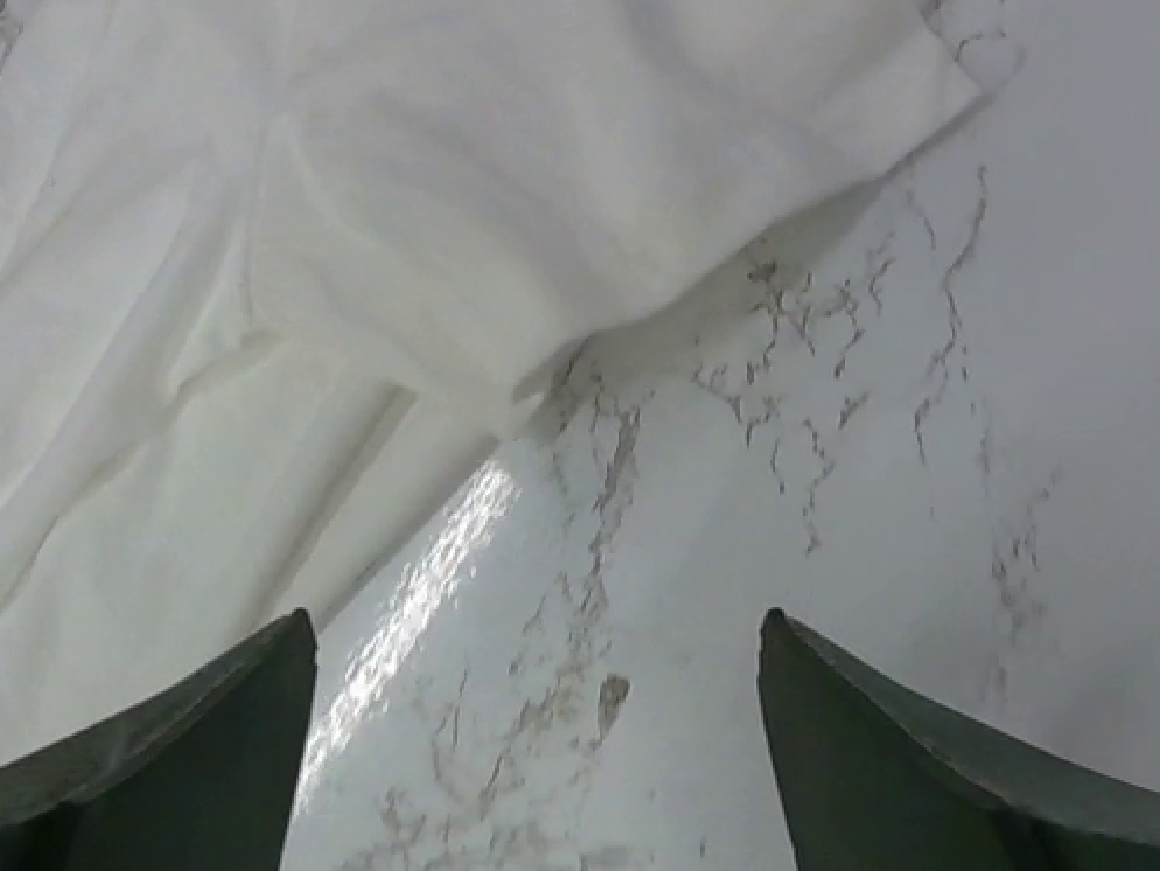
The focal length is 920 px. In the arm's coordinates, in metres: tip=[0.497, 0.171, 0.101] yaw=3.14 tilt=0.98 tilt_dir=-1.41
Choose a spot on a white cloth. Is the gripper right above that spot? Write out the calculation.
White cloth: at (283, 230)
Going straight down, the gripper lands at: (621, 631)
Gap right in the image ≈ -0.086 m
Gap up in the image ≈ 0.107 m
Image right, in the arm's axes = (cos(yaw), sin(yaw)) = (cos(3.14), sin(3.14)) = (-1.000, 0.002)
Image up, in the arm's axes = (-sin(yaw), cos(yaw)) = (-0.002, -1.000)
Move = gap right · image right + gap up · image up = -0.086 · (-1.000, 0.002) + 0.107 · (-0.002, -1.000) = (0.086, -0.107) m
Target = tip + move = (0.497, 0.171) + (0.086, -0.107) = (0.583, 0.064) m
Distance to move = √(0.086² + (-0.107)²) = 0.137 m
Lined up (within 0.02 m)? 0.137 ≥ 0.02, so no
